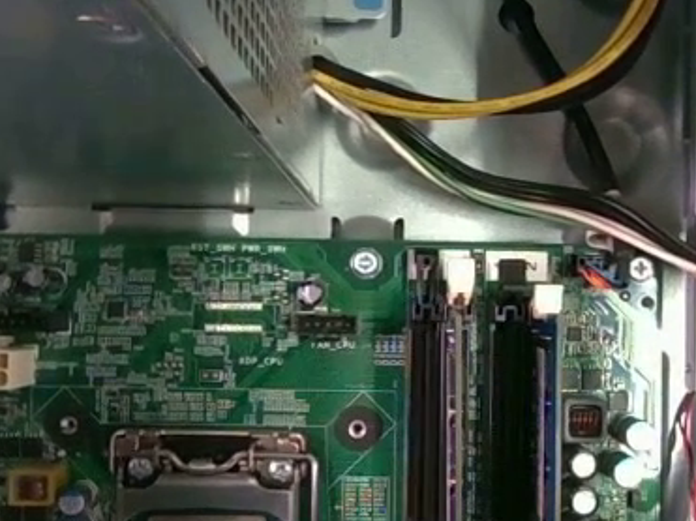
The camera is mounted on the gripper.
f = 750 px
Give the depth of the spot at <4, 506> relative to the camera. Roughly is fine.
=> 8 in
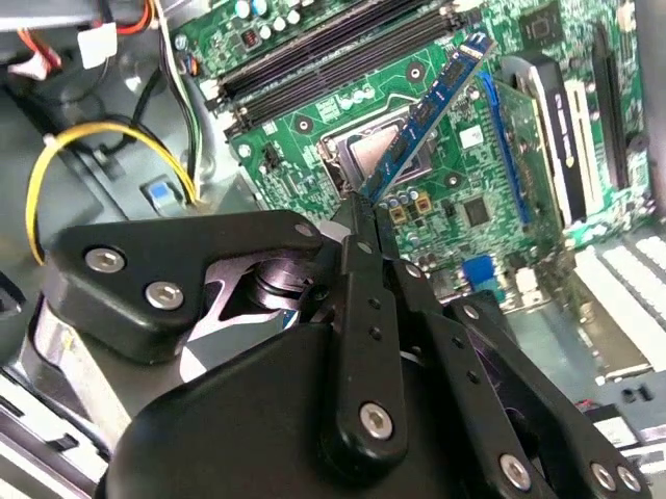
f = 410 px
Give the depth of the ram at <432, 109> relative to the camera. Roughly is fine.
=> 7 in
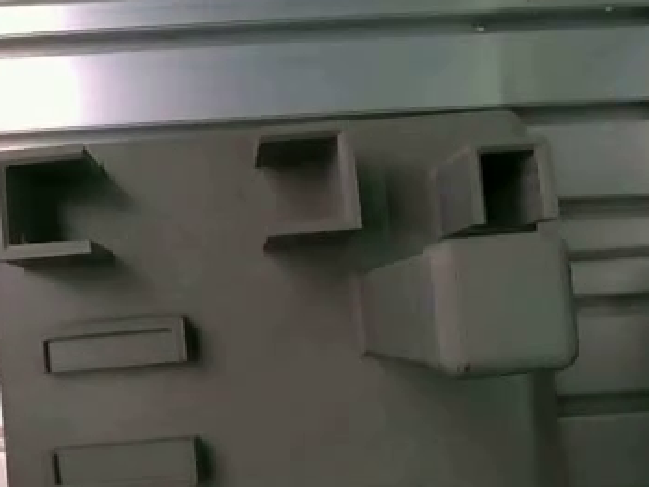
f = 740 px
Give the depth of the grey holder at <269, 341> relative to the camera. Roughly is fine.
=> 11 in
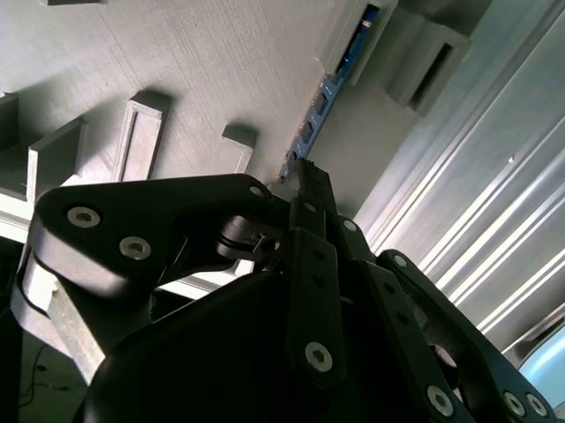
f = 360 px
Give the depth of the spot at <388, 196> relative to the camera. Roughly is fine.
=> 9 in
